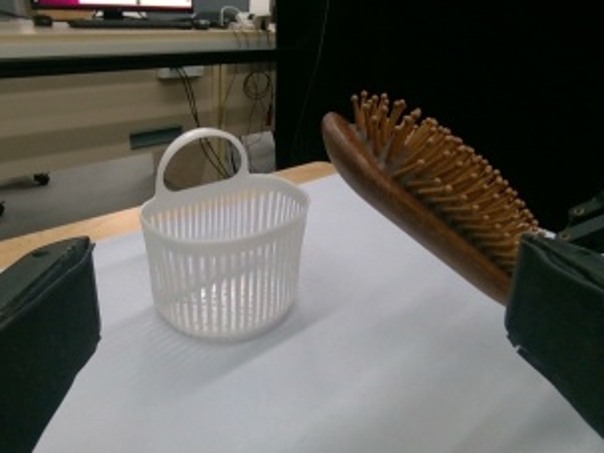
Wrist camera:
Query: From where the camera stands, is the surface at (361, 366) or the hairbrush at (429, 200) closer? Reply in plain English.
Result: Going with the hairbrush at (429, 200).
Query: Give me the depth of the surface at (208, 250). Measure in millimetres. Reply in plain English.
Result: Close to 283 millimeters.
Query: Find which of the surface at (182, 172) and the basket at (222, 250) lies farther from the camera. Reply in plain English.
Result: The surface at (182, 172) sits farther back.
